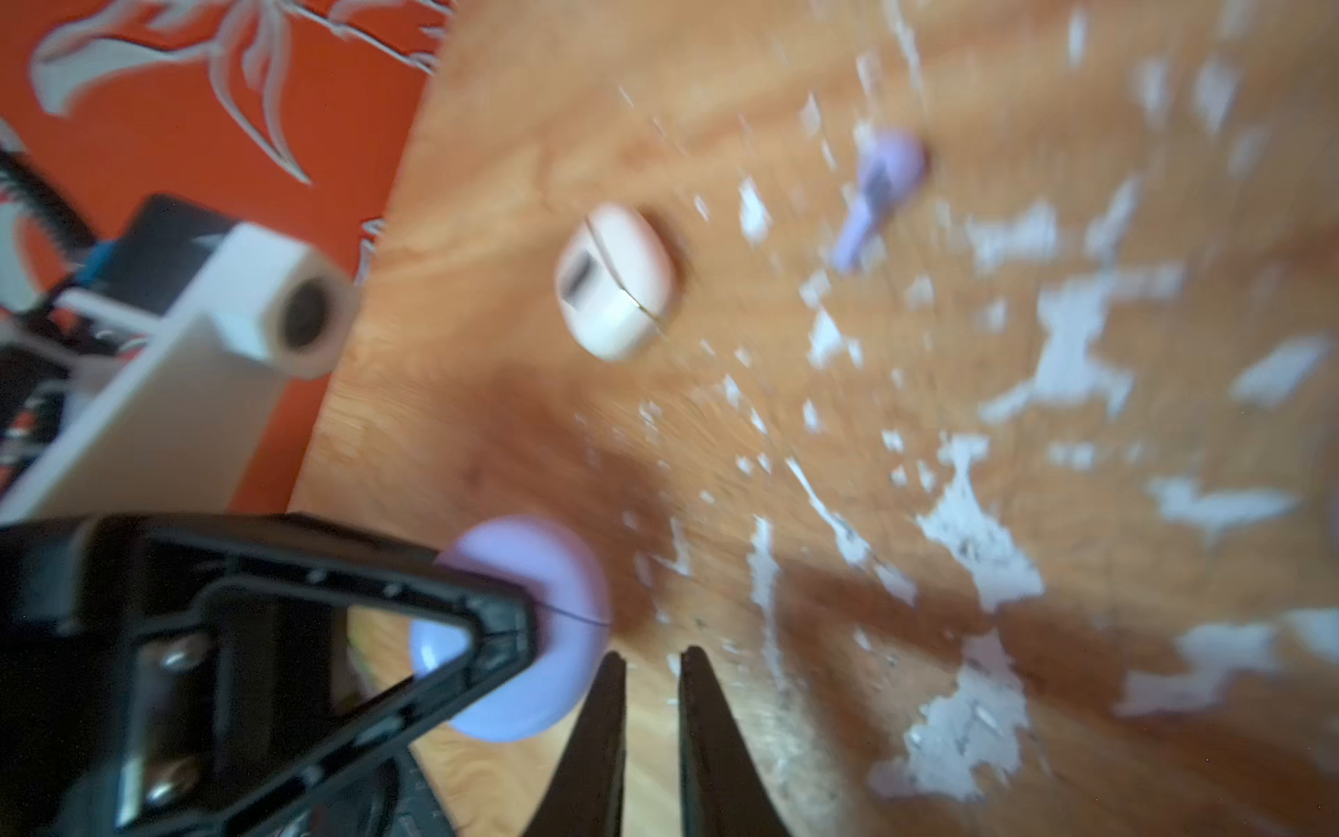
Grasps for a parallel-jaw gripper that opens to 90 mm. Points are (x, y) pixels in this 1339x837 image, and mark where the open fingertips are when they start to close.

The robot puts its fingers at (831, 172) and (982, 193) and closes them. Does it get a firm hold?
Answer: Yes

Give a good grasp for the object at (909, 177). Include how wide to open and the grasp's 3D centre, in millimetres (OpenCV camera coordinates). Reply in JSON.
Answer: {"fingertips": [[825, 202], [944, 228]], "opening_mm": 34, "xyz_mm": [59, -47, 123]}

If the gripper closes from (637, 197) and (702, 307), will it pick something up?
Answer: No

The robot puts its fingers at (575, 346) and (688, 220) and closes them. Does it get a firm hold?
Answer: Yes

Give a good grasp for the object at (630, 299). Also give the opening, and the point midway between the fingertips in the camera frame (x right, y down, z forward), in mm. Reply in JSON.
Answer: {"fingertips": [[607, 384], [669, 201]], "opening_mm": 69, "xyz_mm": [-6, -40, 177]}

